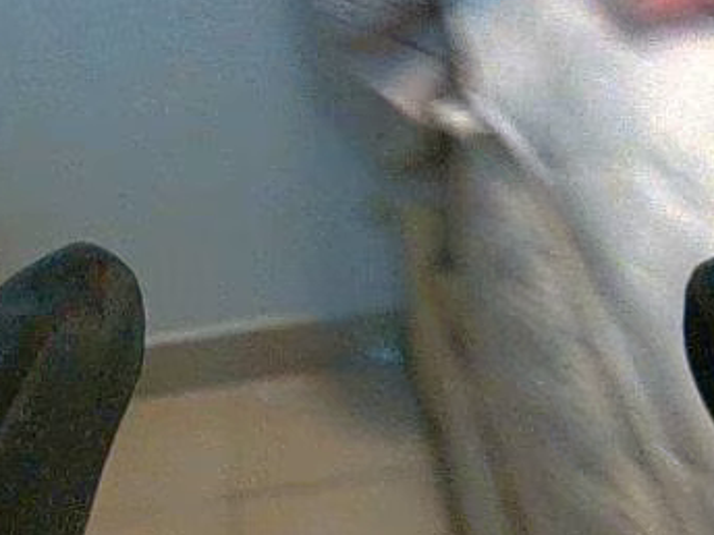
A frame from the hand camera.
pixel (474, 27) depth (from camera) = 57.3 centimeters
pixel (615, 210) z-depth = 40.4 centimeters
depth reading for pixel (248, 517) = 94.9 centimeters
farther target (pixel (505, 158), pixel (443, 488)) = pixel (443, 488)
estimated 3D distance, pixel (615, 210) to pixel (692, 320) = 31.4 centimeters
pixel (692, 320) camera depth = 10.3 centimeters
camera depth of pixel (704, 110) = 39.8 centimeters
